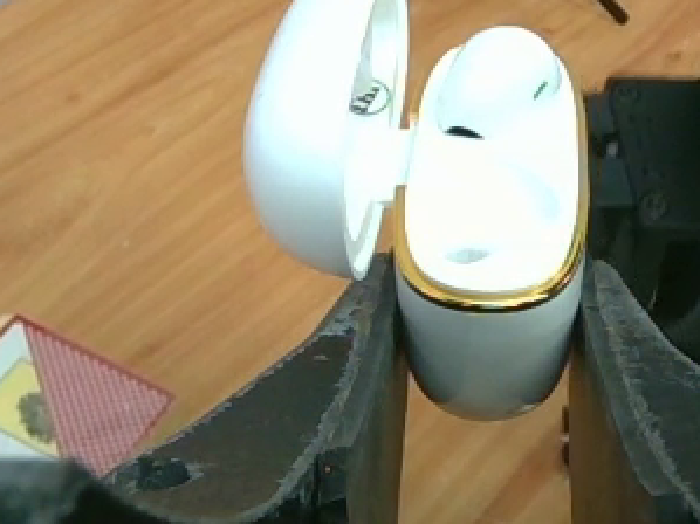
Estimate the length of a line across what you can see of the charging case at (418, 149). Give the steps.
Physical span ~ 4.7 cm
Edge pixels: (286, 14), (575, 311)
Span in pixels = sqrt((575 - 286)**2 + (311 - 14)**2) = 414 px
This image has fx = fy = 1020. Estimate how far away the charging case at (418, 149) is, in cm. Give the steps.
Depth = focal length * physical span / span in pixels = 1020 * 4.7 / 414 = 11.6 cm
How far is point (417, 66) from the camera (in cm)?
62.8
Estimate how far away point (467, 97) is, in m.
0.128
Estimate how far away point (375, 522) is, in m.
0.096
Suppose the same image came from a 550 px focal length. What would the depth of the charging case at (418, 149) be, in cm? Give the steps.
Depth = focal length * physical span / span in pixels = 550 * 4.7 / 414 = 6.2 cm
